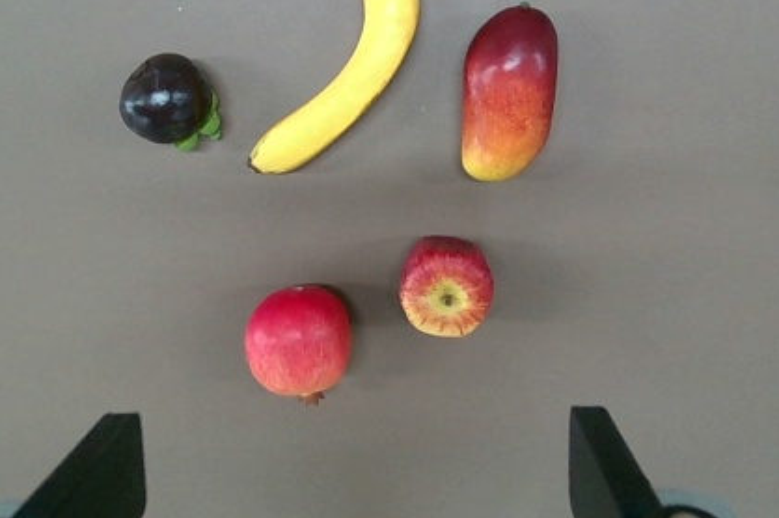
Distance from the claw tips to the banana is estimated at 34.9 centimeters.
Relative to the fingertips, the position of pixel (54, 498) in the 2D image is lower.
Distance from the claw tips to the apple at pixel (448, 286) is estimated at 33.3 centimeters.
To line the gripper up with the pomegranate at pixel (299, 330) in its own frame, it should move 6.5 centimeters to the left and 9.0 centimeters down.
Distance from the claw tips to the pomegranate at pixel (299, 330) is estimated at 34.9 centimeters.
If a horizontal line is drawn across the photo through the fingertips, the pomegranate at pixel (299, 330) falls above it.
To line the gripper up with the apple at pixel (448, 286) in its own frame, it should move 3.8 centimeters to the right and 5.7 centimeters down.
